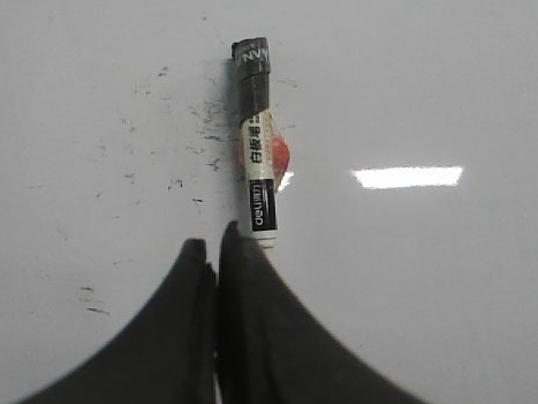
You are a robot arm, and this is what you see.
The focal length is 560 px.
width of the marker pen in scene (millimeters): 16
the marker pen size along longest axis (millimeters): 115
the marker pen camera distance (millimeters): 312
